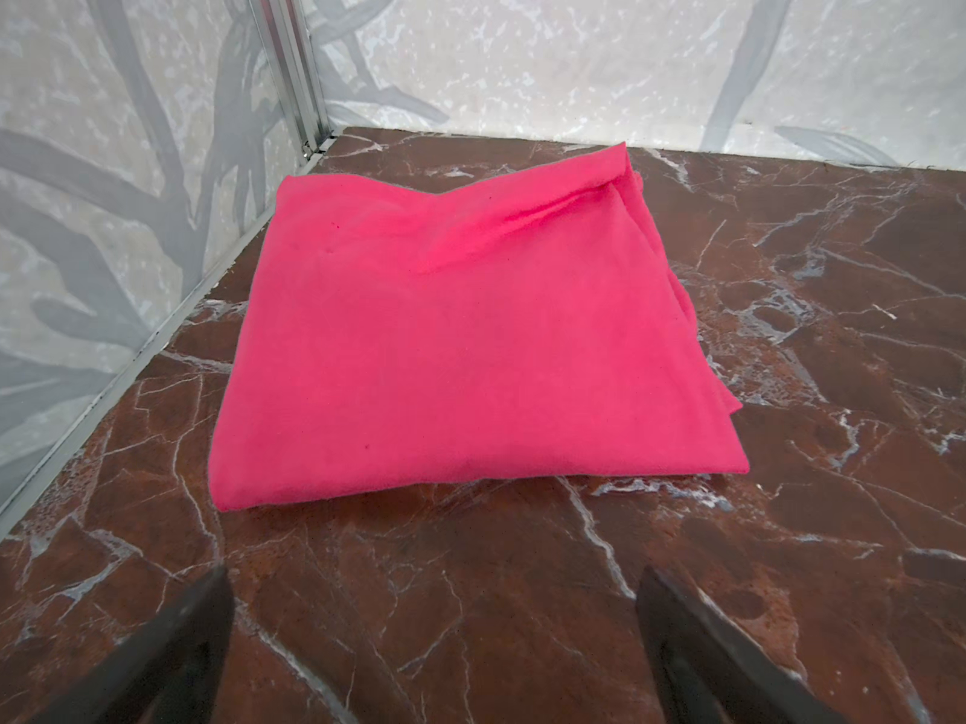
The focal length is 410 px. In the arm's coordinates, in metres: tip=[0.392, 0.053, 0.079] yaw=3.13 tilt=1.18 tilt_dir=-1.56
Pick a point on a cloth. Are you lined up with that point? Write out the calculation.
Cloth: pixel (470, 330)
Where the gripper would land, going straight down: (444, 646)
Error right in the image ≈ 0.019 m
Error up in the image ≈ 0.123 m
Image right, in the arm's axes = (cos(yaw), sin(yaw)) = (cos(3.13), sin(3.13)) = (-1.000, 0.012)
Image up, in the arm's axes = (-sin(yaw), cos(yaw)) = (-0.012, -1.000)
Move = error right × image right + error up × image up = 0.019 × (-1.000, 0.012) + 0.123 × (-0.012, -1.000) = (-0.020, -0.123) m
Goal = tip + move = (0.392, 0.053) + (-0.020, -0.123) = (0.372, -0.070) m
Length of the move = √((-0.020)² + (-0.123)²) = 0.125 m
Lined up (within 0.02 m)? 0.125 ≥ 0.02, so no
